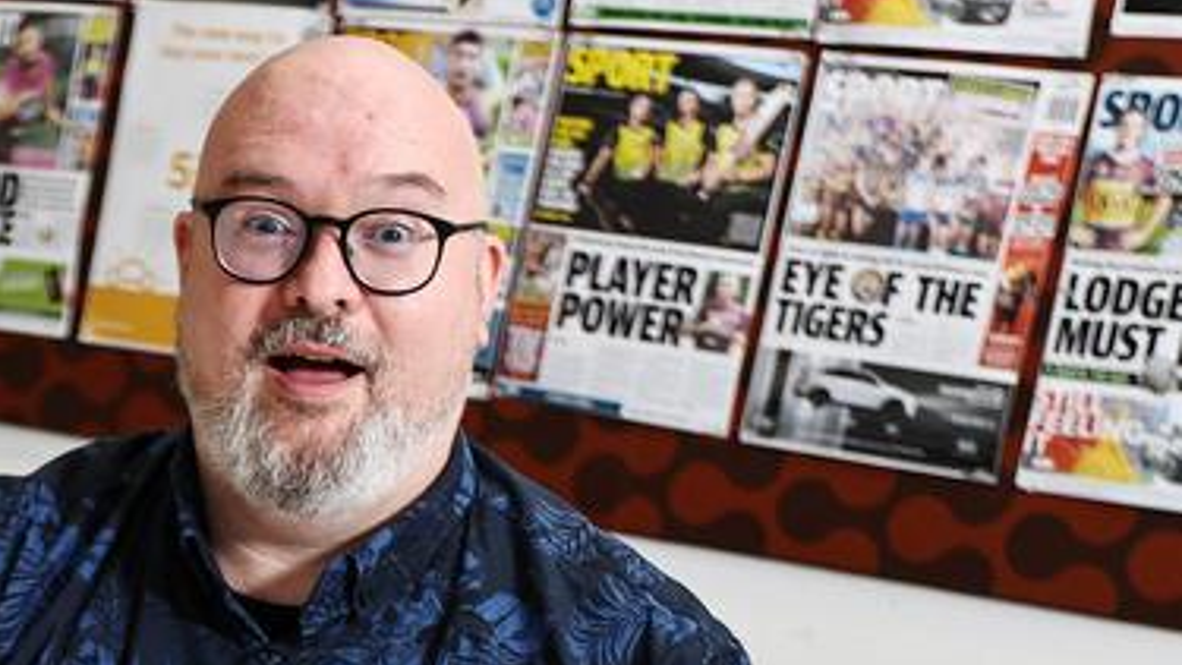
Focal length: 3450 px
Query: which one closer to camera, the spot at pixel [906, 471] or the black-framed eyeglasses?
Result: the black-framed eyeglasses
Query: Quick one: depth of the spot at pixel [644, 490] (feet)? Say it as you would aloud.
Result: seven feet
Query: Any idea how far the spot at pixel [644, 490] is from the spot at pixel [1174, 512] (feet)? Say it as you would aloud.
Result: one foot
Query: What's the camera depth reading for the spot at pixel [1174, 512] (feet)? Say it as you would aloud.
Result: six feet
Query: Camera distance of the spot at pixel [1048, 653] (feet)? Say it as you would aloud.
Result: six feet
